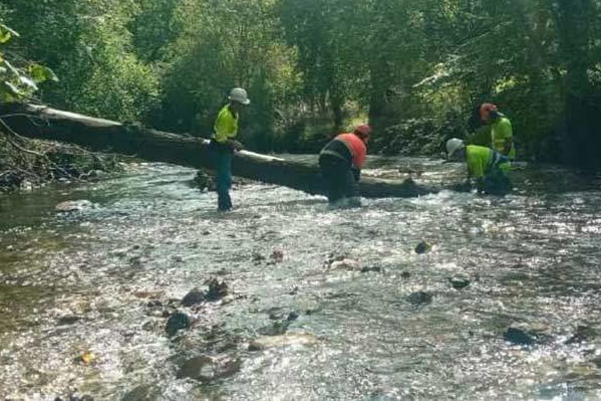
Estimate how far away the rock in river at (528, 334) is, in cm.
739.5
